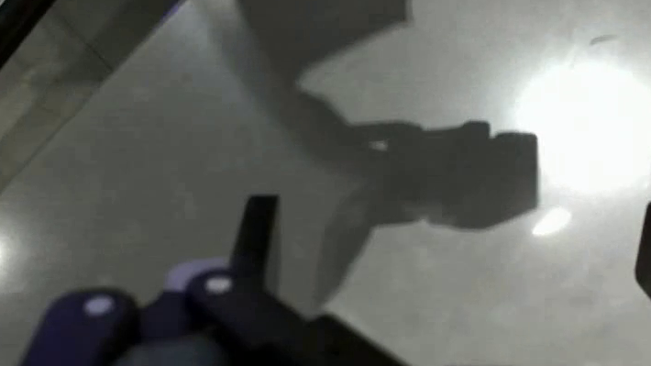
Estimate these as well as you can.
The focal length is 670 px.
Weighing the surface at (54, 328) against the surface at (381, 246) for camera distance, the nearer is the surface at (54, 328).
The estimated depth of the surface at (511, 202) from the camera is 10.2 in.
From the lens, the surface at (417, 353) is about 10.7 in away.
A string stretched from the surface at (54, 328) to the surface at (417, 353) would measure 7.6 in.
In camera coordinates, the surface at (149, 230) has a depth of 10.8 in.
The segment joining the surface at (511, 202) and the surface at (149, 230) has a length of 5.7 in.
